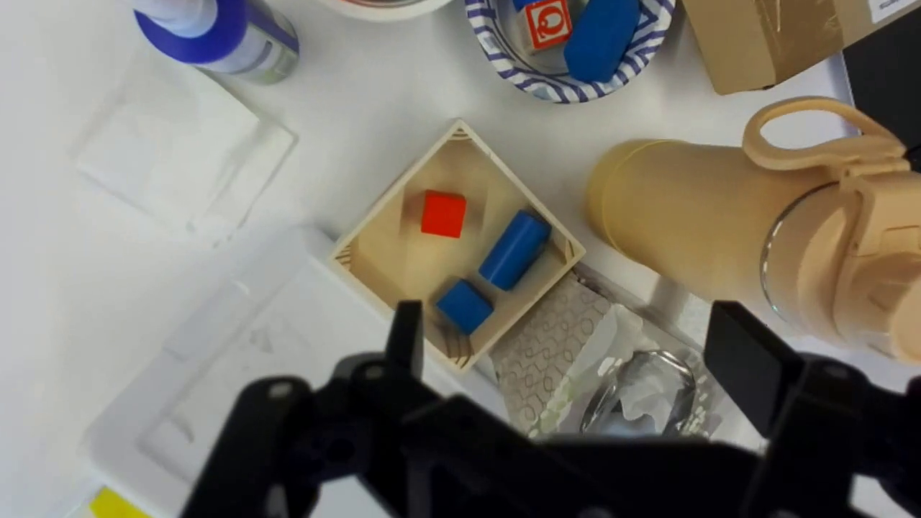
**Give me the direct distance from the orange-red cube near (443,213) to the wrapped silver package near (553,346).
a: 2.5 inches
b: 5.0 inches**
b

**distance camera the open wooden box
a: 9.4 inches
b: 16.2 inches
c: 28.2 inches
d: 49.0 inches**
b

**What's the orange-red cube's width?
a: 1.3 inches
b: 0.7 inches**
a

